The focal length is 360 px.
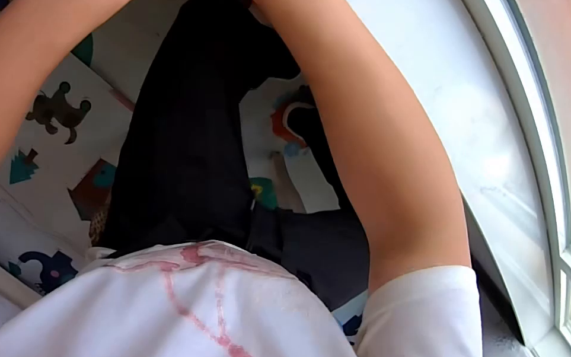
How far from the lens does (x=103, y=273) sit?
25.4cm

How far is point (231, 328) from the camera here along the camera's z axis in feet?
0.809

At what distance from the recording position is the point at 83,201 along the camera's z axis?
0.969 m

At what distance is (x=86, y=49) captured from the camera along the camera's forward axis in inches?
30.56

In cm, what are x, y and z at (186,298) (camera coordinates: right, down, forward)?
(-6.7, 9.0, 24.9)

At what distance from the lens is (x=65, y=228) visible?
3.310 ft

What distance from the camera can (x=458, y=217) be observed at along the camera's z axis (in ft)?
0.861

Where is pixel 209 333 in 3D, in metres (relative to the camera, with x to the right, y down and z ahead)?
(-0.046, 0.109, 0.235)

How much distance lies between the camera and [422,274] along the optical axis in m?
0.232

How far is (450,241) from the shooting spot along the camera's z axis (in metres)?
0.260

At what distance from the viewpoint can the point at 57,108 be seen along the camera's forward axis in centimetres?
82.1

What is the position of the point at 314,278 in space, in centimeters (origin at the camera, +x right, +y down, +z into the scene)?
(5.0, 15.2, 54.2)
